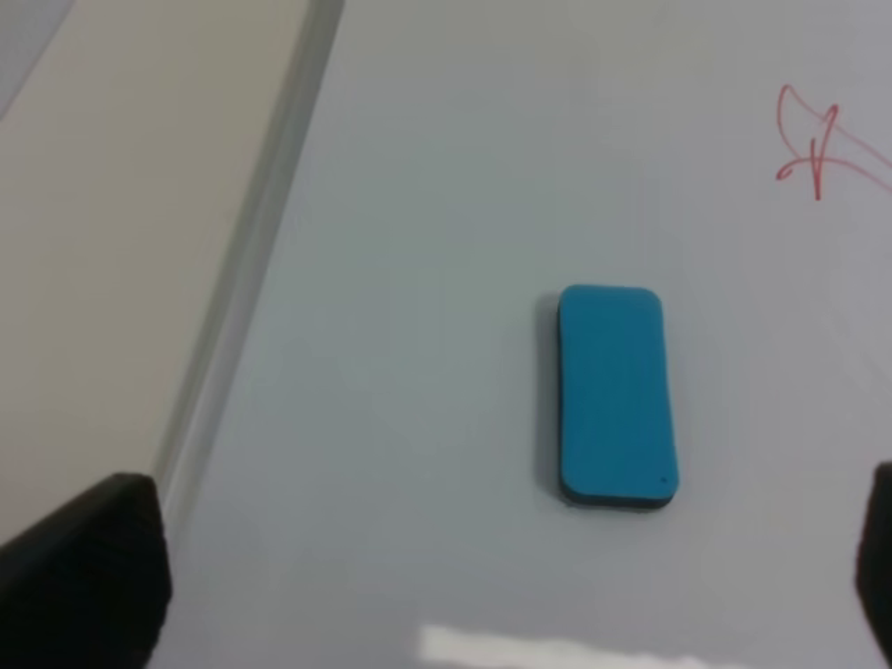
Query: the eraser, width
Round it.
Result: Around 5 cm.
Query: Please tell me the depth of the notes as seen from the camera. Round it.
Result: Around 48 cm.
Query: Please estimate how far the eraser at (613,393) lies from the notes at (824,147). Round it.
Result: Around 22 cm.
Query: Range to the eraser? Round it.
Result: Around 37 cm.
